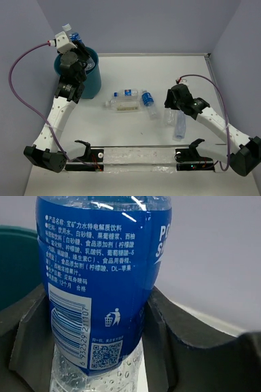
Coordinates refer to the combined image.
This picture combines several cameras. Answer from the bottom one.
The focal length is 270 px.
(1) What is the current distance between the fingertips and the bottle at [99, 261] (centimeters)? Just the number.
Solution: 5.4
